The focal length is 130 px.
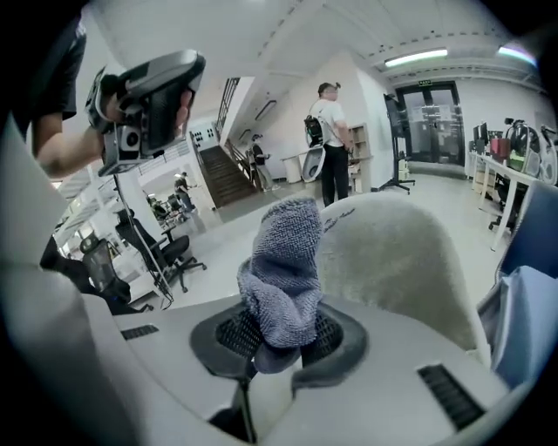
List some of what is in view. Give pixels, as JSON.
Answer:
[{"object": "cloth", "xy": [282, 266]}]

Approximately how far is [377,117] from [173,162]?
27.939 ft

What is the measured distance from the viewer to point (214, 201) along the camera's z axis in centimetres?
363.1

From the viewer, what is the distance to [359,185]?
228.8 centimetres

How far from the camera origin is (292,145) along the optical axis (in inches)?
148.71

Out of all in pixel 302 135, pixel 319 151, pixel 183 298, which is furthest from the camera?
pixel 302 135

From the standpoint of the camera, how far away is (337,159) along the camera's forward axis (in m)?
1.581

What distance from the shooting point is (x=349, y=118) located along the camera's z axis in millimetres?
1993

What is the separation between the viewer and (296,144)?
3628 millimetres

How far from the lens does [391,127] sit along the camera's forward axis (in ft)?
5.241

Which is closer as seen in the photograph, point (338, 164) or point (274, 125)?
point (338, 164)

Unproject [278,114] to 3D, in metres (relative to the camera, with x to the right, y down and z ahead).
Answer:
(-0.150, -3.520, 3.518)

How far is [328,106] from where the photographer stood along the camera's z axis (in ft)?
3.929

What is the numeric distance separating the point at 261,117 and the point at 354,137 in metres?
3.014

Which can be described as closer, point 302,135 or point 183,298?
point 183,298

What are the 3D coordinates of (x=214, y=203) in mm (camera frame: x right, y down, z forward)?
(-2005, -605, 3595)

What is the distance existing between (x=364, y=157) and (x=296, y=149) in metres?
2.234

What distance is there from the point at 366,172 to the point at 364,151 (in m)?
0.411
